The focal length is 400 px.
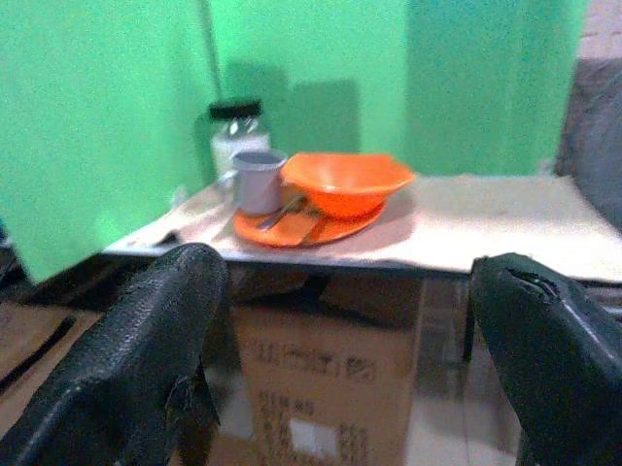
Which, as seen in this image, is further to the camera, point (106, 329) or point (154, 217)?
point (154, 217)

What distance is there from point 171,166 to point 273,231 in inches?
9.38

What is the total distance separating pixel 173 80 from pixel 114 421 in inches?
26.43

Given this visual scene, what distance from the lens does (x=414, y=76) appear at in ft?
2.101

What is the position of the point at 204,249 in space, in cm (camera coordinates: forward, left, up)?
(9.3, 2.6, -0.4)

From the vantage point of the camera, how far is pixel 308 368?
0.701 metres

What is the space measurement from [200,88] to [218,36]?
10.1 cm

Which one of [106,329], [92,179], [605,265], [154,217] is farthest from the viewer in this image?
[154,217]

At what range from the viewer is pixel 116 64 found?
536 mm

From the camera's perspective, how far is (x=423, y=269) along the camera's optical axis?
17.10 inches

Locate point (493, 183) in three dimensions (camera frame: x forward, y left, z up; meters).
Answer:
(0.647, -0.294, 0.080)

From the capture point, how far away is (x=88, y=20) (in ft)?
1.626

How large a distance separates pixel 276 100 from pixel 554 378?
2.330ft

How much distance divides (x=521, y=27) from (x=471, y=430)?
0.845m

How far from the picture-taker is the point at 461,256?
449mm

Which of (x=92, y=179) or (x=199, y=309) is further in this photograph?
(x=92, y=179)

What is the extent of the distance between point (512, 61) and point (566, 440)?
0.659 m

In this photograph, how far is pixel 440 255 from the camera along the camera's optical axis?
1.488 feet

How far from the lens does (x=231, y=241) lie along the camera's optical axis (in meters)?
0.519

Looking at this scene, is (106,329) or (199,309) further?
(199,309)

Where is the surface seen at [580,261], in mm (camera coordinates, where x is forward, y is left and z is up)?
(426, -290, -32)

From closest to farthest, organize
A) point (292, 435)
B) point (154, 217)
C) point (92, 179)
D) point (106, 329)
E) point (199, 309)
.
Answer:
point (106, 329), point (199, 309), point (92, 179), point (154, 217), point (292, 435)

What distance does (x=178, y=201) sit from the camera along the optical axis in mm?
651
